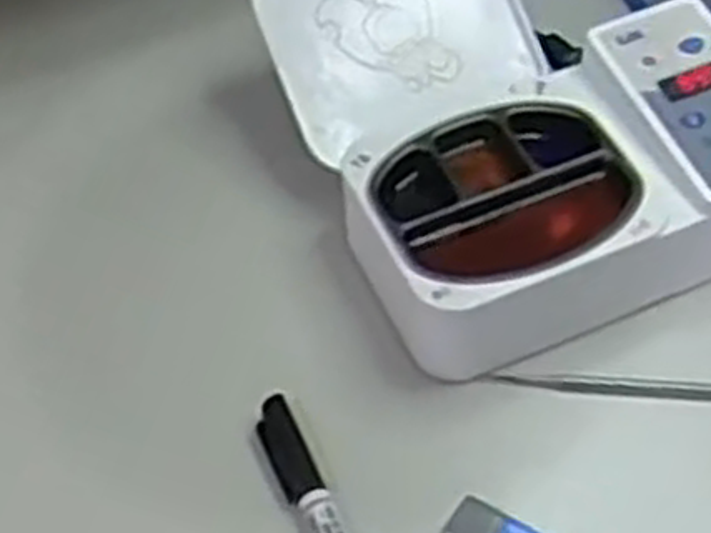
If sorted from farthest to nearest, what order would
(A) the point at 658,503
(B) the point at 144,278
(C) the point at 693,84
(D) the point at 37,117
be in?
(D) the point at 37,117
(B) the point at 144,278
(C) the point at 693,84
(A) the point at 658,503

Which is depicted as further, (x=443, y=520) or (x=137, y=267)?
(x=137, y=267)

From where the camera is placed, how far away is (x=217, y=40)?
2.300 feet

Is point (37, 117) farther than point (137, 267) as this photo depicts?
Yes

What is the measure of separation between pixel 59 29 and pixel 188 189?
153 millimetres

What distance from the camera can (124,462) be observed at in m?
0.555

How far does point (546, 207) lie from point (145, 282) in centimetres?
20.4

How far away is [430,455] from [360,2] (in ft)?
0.772

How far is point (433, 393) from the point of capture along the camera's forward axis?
541 millimetres

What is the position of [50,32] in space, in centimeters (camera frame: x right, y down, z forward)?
(-17.6, -13.5, 72.8)

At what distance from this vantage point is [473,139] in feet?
1.889

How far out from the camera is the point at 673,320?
0.559 m

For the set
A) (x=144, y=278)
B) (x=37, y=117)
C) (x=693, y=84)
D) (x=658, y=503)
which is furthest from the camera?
(x=37, y=117)

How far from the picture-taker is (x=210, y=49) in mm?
699

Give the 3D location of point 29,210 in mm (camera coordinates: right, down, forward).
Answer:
(-169, -29, 652)

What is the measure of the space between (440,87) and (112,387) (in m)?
0.214

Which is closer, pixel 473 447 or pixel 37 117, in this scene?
pixel 473 447

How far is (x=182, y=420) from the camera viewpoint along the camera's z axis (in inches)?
22.09

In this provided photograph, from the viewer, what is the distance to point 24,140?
0.682 meters

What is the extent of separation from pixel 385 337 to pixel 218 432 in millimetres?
84

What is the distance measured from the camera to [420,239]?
536 millimetres

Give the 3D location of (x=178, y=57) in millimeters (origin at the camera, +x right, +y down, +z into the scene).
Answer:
(-99, -117, 702)

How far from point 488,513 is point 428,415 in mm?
61
